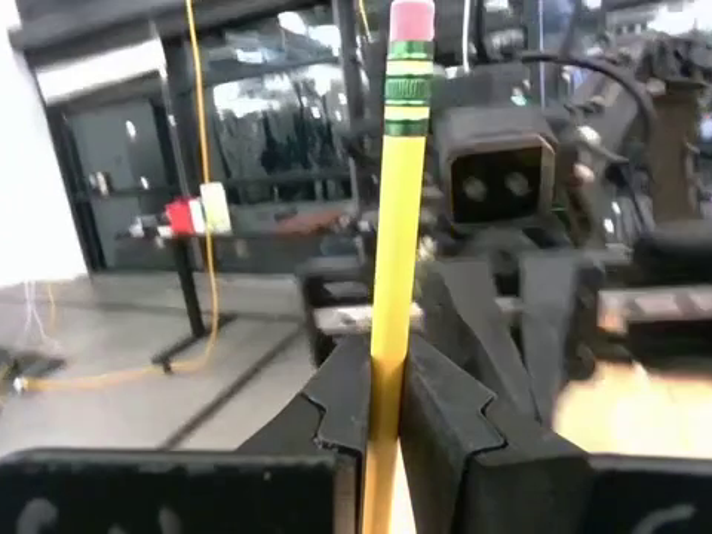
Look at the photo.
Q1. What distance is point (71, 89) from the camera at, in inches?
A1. 156.1 in

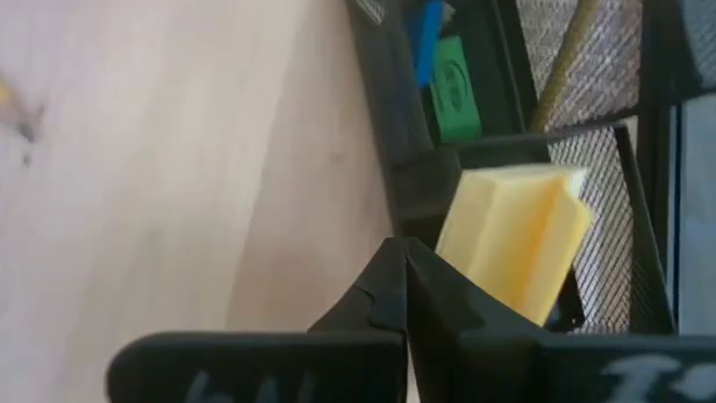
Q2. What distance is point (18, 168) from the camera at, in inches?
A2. 4.8 in

